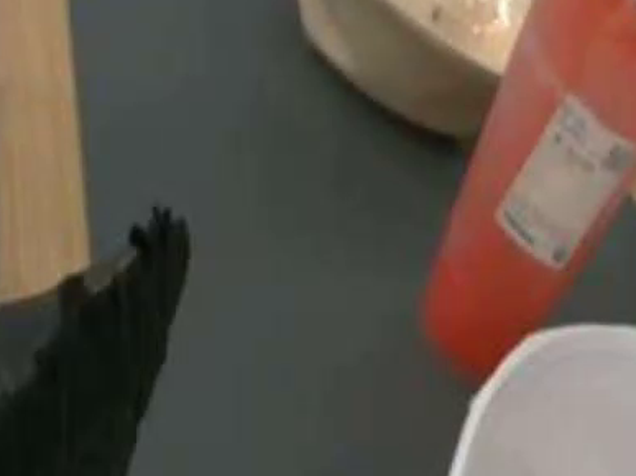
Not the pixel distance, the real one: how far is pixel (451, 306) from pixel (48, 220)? 7.2 inches
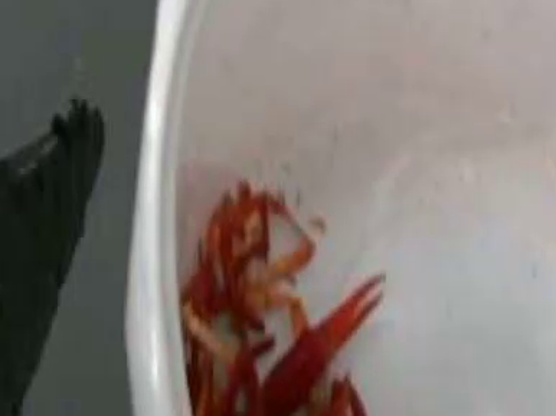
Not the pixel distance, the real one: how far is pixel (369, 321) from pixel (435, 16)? 3.1 inches
